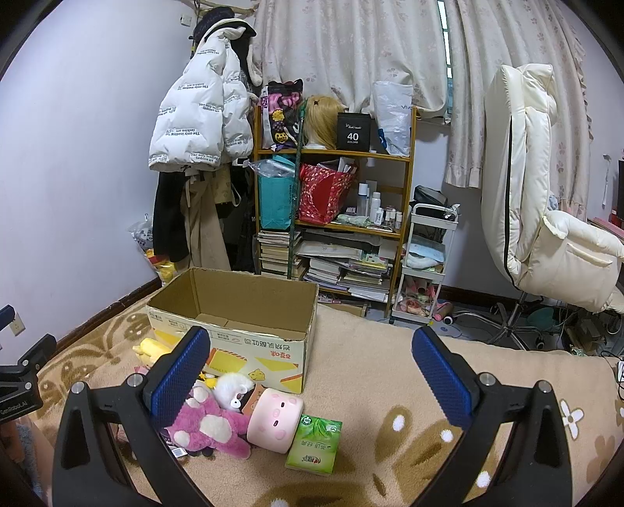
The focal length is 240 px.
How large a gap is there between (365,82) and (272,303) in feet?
3.352

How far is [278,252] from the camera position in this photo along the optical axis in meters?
1.142

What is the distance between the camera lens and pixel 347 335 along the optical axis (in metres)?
0.438

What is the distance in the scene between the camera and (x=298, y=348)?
0.271 metres

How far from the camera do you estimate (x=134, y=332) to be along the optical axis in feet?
1.292

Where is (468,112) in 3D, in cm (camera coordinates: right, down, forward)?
(70.3, -65.5, 75.9)

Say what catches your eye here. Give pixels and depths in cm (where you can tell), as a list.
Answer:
- cream chair (546, 218)
- magenta bear plush (210, 427): 19.9 cm
- wooden shelf (364, 154): 88.5 cm
- yellow plush (150, 349): 26.2 cm
- white fluffy toy (234, 386): 27.1 cm
- open cardboard box (234, 331): 27.4 cm

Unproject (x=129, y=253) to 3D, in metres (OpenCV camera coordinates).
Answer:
(-0.979, -0.027, 1.025)

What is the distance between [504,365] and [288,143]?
109.7 cm

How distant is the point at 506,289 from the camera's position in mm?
1101

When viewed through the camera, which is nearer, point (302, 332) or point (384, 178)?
point (302, 332)

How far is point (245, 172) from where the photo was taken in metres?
1.204

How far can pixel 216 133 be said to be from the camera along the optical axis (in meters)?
0.770

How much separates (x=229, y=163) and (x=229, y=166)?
0.55 inches

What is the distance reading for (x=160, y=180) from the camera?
92.2 centimetres

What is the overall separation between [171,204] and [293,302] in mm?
876

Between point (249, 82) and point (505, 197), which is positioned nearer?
point (505, 197)

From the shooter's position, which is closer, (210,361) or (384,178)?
(210,361)
